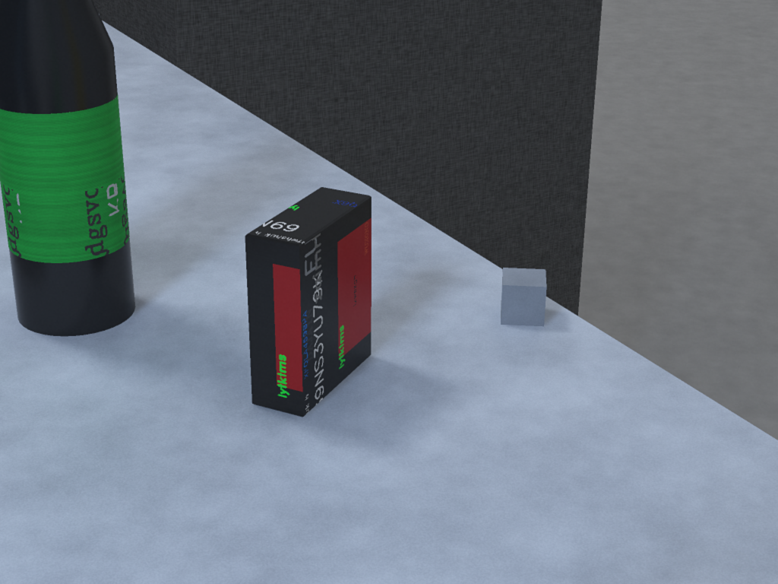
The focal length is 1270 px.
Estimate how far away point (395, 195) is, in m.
1.640
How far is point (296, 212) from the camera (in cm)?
56.4
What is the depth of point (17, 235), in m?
0.621
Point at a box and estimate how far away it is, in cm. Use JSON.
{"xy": [309, 299], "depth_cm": 54.8}
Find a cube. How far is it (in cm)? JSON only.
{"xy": [523, 296], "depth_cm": 64.5}
